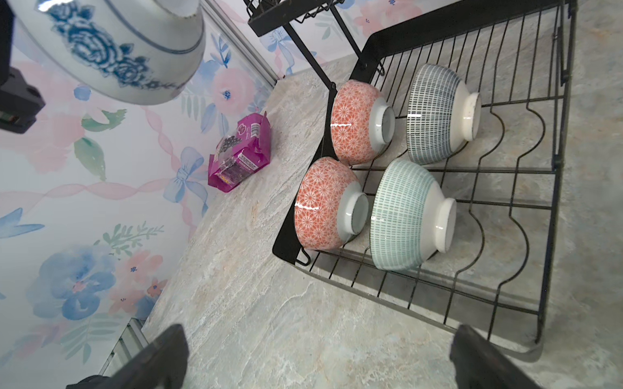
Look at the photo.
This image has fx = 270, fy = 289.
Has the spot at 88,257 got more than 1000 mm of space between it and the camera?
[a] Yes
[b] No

[b] No

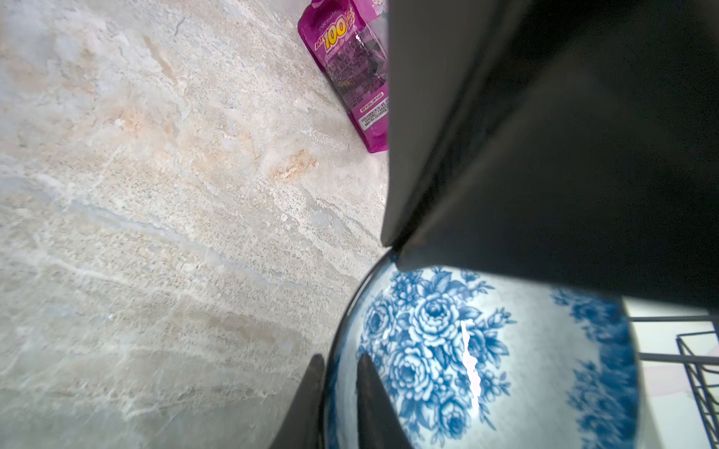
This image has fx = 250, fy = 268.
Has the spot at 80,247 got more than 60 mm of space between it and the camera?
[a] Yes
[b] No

[a] Yes

